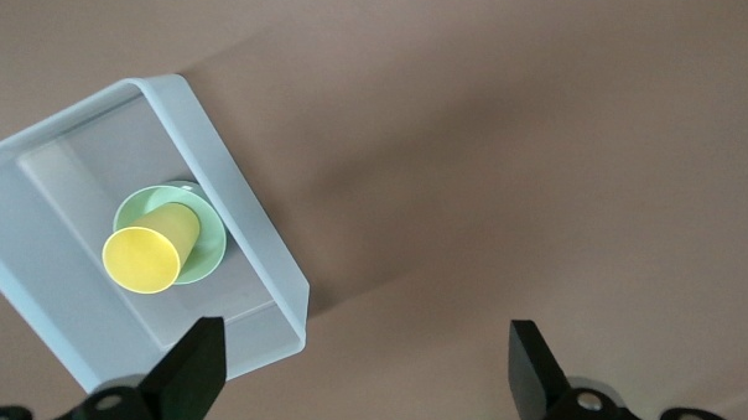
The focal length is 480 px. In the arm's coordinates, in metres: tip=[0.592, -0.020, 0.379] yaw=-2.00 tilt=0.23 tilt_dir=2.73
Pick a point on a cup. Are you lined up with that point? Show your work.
Cup: at (146, 254)
Where the gripper would land: (388, 93)
Error right in the image ~ -0.242 m
Error up in the image ~ -0.135 m
Image right, in the arm's axes = (cos(yaw), sin(yaw)) = (cos(-2.00), sin(-2.00)) = (-0.416, -0.909)
Image up, in the arm's axes = (-sin(yaw), cos(yaw)) = (0.909, -0.416)
Move = error right * image right + error up * image up = -0.242 * (-0.416, -0.909) + (-0.135) * (0.909, -0.416) = (-0.022, 0.276) m
New position = tip + move = (0.592, -0.020) + (-0.022, 0.276) = (0.570, 0.256) m
Length of the move = sqrt((-0.022)**2 + 0.276**2) = 0.277 m
Lined up (within 0.02 m)? 0.277 >= 0.02, so no
